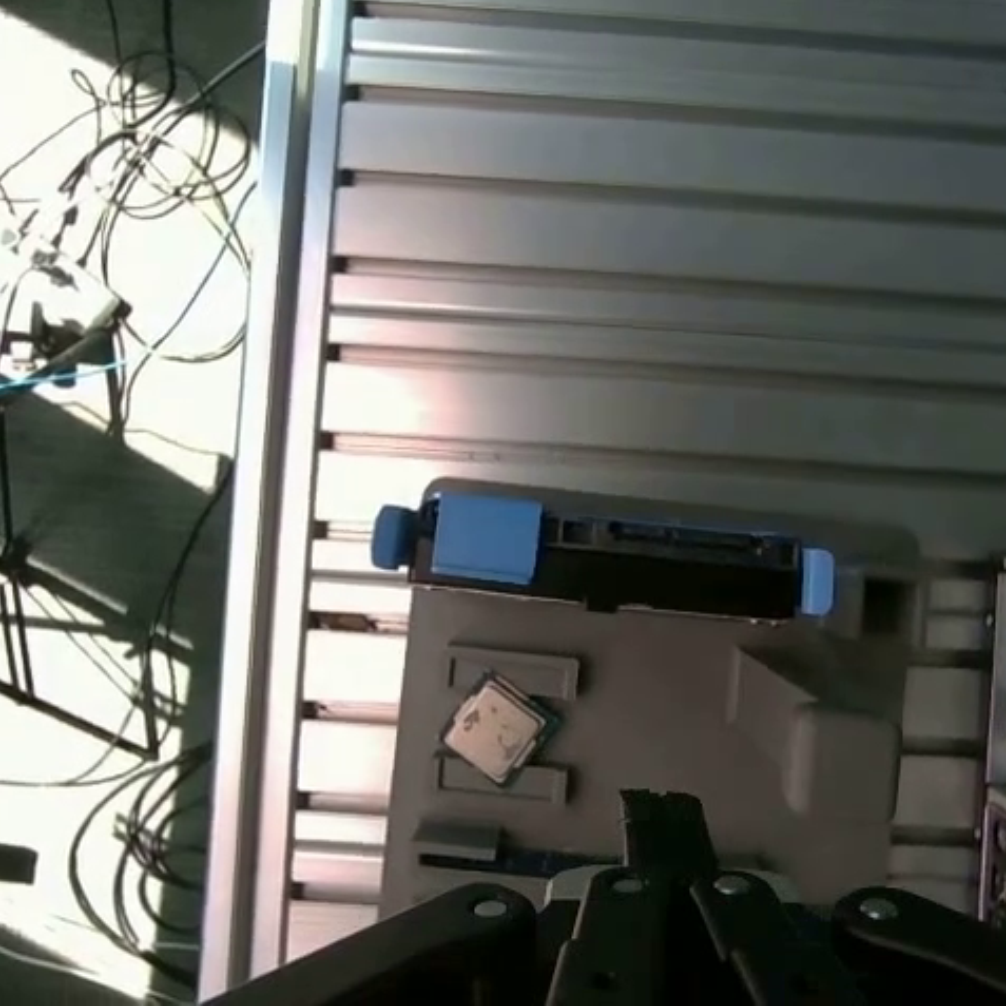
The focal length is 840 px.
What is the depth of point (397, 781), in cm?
35.9
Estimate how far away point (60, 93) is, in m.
1.213
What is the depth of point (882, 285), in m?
0.378
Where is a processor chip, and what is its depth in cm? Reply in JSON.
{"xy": [498, 728], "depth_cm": 34.9}
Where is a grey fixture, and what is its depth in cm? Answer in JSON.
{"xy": [642, 692], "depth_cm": 36.2}
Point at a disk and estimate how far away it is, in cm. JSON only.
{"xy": [642, 570], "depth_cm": 21.6}
